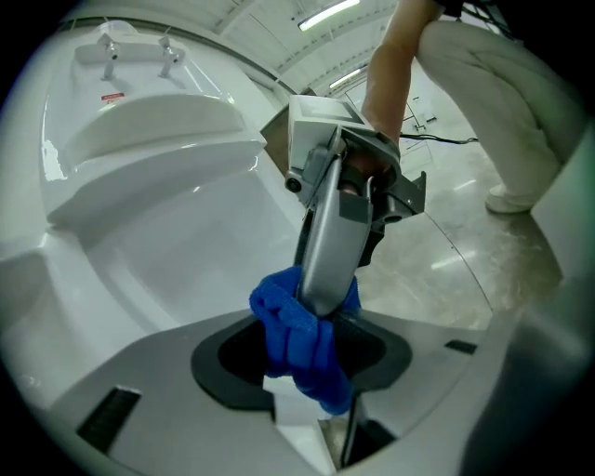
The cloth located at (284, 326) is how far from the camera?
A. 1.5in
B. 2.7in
B

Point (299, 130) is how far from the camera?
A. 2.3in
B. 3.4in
B

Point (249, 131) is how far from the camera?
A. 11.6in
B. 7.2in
B

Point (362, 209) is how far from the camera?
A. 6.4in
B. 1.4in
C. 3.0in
C

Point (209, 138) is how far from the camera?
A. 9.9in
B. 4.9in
B

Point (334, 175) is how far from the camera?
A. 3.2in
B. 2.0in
A

